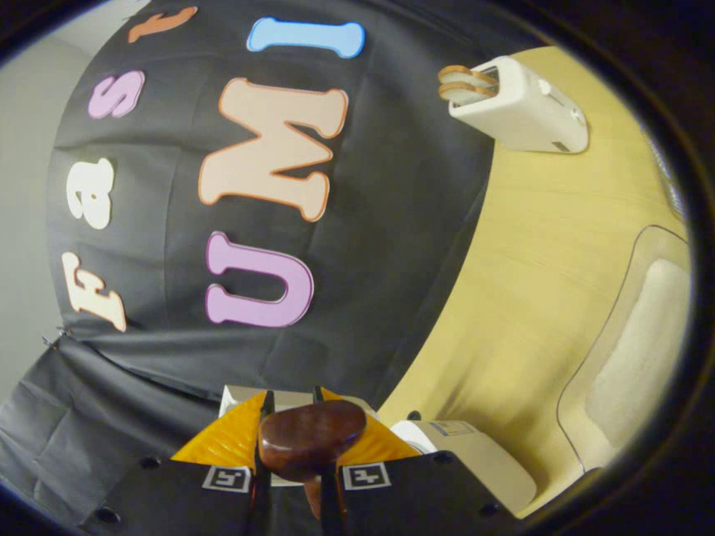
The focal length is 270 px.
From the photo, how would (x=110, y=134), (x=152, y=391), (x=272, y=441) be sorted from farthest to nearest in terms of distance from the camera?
(x=152, y=391)
(x=110, y=134)
(x=272, y=441)

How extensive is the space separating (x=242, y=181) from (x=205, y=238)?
7.24 inches

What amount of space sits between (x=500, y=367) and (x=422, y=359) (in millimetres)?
279

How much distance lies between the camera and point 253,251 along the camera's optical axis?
607mm

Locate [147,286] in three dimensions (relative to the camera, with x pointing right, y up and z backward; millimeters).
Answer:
(-588, -51, -587)

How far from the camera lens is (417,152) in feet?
1.868

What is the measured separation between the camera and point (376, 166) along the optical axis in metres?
0.575

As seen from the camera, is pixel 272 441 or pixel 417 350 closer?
pixel 272 441

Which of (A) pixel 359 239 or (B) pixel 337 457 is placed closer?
(B) pixel 337 457

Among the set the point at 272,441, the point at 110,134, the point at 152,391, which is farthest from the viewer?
the point at 152,391

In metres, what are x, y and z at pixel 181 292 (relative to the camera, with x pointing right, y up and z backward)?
(-0.473, -0.070, -0.611)

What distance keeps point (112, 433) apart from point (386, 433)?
0.963 m

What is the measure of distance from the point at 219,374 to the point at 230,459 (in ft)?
2.482

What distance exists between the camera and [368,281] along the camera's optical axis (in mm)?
667

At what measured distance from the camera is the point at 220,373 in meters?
0.660

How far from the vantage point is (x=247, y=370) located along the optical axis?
67.5 cm

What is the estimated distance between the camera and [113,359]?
599 mm

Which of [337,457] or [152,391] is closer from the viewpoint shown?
[337,457]

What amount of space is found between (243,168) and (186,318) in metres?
0.510

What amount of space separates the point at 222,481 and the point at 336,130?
2.120 feet

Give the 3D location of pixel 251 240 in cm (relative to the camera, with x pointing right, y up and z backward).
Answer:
(-24.9, 7.7, -59.9)

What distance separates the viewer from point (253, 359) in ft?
2.248

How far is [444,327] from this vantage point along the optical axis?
2.012 ft
